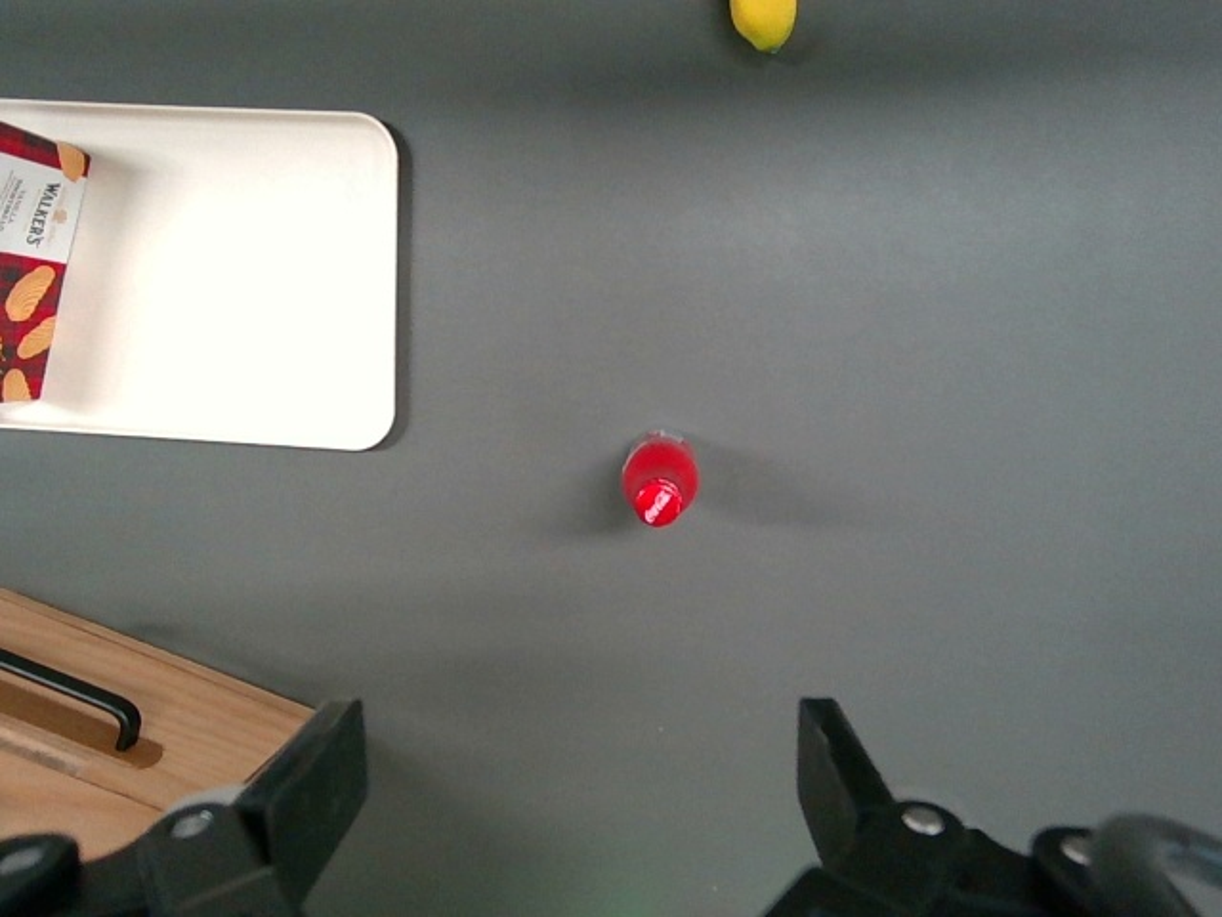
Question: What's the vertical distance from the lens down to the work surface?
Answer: Approx. 59.3 centimetres

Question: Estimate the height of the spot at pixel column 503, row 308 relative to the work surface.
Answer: Approx. 0.0 centimetres

